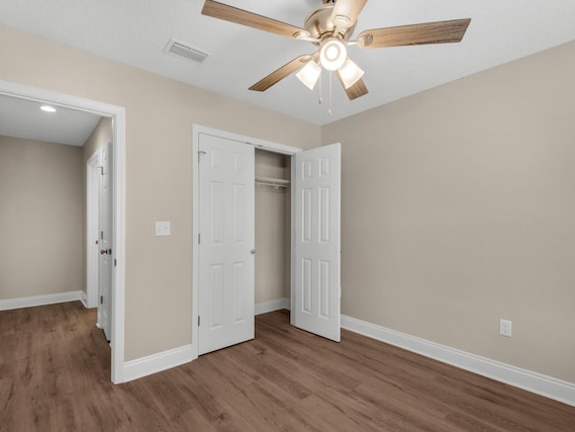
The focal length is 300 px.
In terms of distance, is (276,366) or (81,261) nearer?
(276,366)

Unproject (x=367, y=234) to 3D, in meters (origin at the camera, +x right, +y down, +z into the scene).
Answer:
(0.91, 0.21, 3.44)

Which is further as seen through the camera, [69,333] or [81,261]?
[81,261]

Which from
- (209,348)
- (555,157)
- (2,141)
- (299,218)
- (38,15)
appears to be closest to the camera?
(38,15)

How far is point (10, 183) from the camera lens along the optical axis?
437 cm

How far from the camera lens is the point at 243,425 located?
6.28 feet

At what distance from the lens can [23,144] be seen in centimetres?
449

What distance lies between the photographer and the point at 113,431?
1843mm

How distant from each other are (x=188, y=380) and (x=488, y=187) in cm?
297

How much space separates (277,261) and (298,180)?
4.20 feet

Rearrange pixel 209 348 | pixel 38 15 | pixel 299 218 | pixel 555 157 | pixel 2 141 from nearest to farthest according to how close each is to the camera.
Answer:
pixel 38 15, pixel 555 157, pixel 209 348, pixel 299 218, pixel 2 141

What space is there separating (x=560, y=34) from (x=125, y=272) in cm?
364

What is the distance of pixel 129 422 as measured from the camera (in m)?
1.92

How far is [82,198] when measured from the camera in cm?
491

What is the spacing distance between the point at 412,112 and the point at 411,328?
85.5 inches

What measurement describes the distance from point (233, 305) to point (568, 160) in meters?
3.08

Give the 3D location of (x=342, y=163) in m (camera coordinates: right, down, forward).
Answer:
(0.68, -0.65, 3.72)

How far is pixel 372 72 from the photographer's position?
8.44 feet

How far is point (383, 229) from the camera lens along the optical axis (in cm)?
329

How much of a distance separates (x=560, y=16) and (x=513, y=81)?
0.57 meters

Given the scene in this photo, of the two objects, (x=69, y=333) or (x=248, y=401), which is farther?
(x=69, y=333)

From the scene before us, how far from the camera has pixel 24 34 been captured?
201cm

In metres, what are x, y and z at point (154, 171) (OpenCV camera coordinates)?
(-1.16, -0.39, 2.59)
